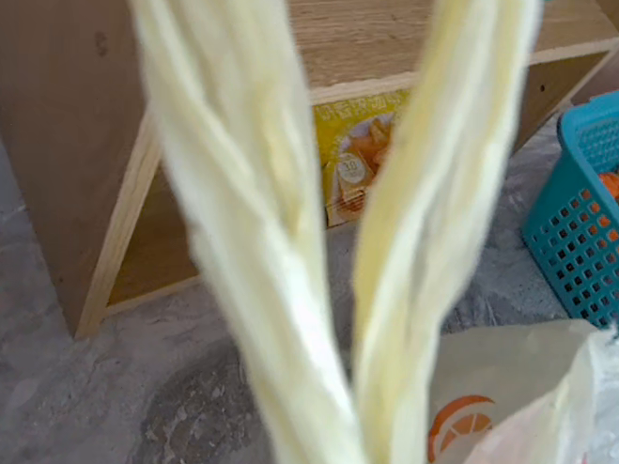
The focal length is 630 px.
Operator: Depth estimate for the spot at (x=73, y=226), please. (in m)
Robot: 0.294
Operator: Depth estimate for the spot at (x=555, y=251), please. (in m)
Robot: 0.467
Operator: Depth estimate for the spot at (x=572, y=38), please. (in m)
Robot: 0.344
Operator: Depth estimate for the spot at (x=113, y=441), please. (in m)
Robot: 0.329
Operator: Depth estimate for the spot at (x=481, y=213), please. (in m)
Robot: 0.059
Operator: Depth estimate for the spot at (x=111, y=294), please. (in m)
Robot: 0.338
